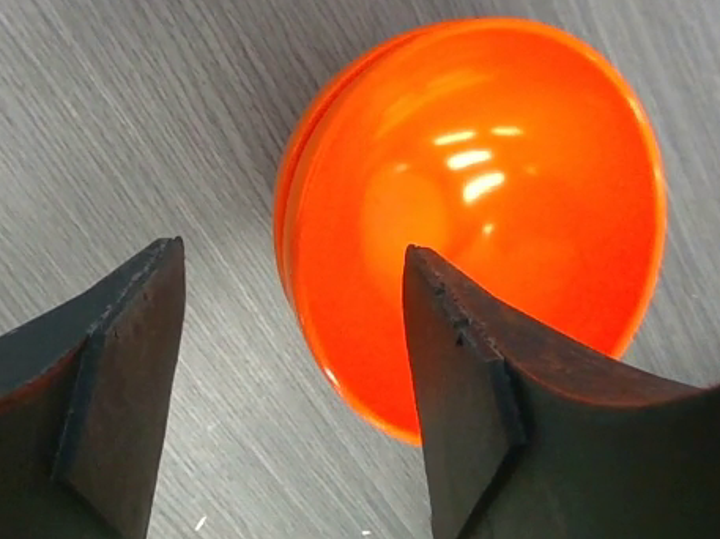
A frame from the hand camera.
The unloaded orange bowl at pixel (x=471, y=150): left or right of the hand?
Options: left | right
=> right
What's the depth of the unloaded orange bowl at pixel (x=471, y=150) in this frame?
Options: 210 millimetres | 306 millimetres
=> 210 millimetres
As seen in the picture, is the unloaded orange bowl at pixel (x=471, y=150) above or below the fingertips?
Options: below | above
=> above
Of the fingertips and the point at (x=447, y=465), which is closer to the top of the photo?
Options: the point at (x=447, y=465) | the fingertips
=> the fingertips
